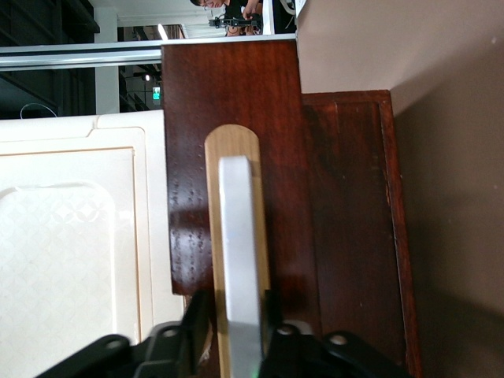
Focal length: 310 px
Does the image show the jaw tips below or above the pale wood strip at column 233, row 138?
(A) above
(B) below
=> B
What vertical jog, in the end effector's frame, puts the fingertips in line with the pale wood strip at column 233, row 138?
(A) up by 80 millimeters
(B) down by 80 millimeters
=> A
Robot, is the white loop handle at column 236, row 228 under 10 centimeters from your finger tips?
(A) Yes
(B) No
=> A
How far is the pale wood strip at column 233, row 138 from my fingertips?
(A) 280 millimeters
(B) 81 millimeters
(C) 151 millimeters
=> B
